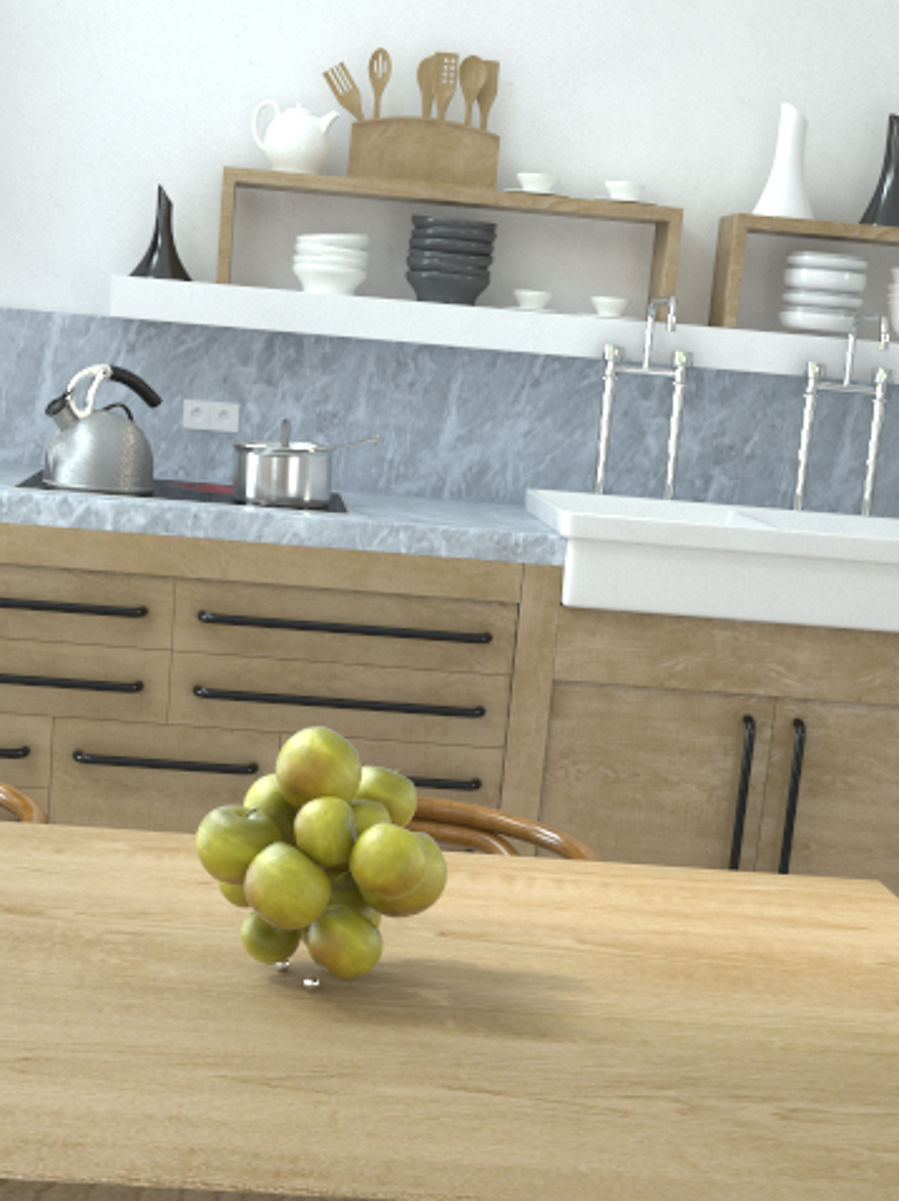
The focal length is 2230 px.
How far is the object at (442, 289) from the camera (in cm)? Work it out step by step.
Opposite edges: (406, 280), (488, 279)
True size: about 19.8 cm
Size in the image = sqrt((488 - 406)^2 + (280 - 279)^2) = 82 px
Distance from the camera = focal length * true size / size in the image = 2230 * 19.8 / 82 = 538.5 cm
